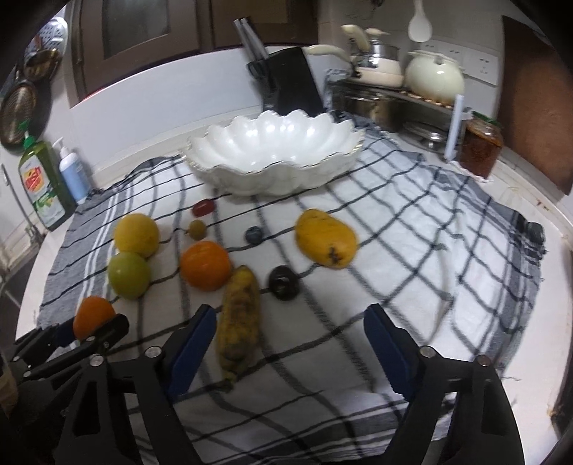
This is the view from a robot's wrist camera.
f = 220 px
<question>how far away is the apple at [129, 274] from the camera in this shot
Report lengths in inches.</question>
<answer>roughly 6.6in</answer>
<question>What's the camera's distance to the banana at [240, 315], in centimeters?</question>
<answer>roughly 14.8cm</answer>
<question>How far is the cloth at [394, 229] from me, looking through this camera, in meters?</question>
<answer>roughly 0.238m</answer>
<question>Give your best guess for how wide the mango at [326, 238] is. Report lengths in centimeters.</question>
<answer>roughly 4.5cm</answer>
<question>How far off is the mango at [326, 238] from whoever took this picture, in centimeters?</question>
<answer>roughly 18.5cm</answer>
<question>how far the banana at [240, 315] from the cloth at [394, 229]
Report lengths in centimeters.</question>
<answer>roughly 19.3cm</answer>
